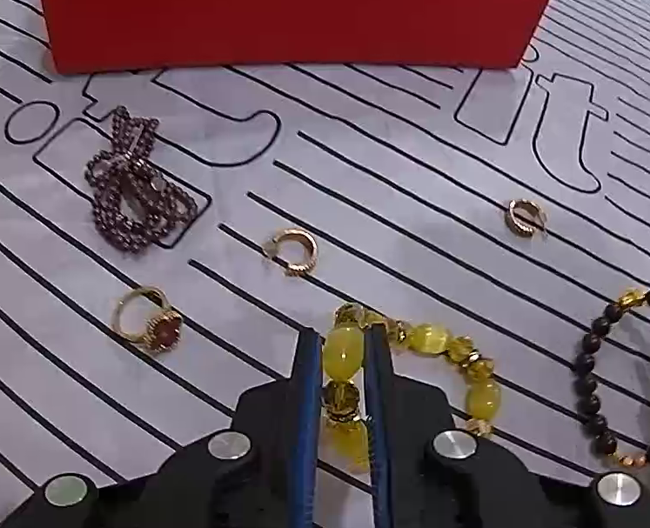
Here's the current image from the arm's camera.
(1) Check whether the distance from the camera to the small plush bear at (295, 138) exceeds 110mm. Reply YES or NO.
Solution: I can't see the small plush bear here.
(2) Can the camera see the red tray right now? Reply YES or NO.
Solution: YES
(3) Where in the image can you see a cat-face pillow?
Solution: I don't see a cat-face pillow.
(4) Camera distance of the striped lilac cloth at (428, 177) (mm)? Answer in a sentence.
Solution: It's 218mm away.
